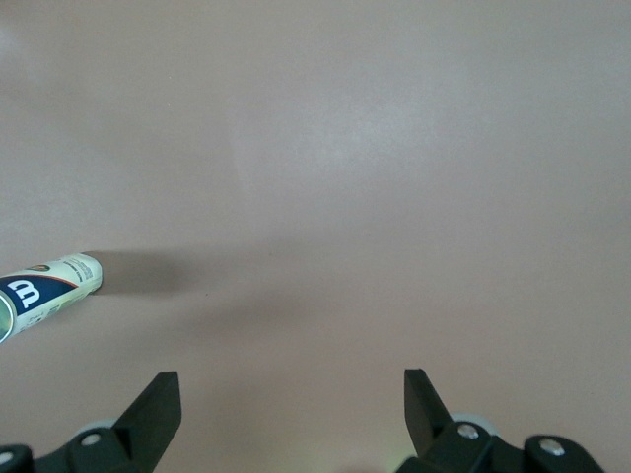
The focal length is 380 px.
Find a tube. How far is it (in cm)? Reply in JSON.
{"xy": [45, 288], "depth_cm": 49.7}
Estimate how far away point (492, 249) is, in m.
0.65
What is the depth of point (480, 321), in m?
0.67
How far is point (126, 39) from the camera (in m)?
0.59
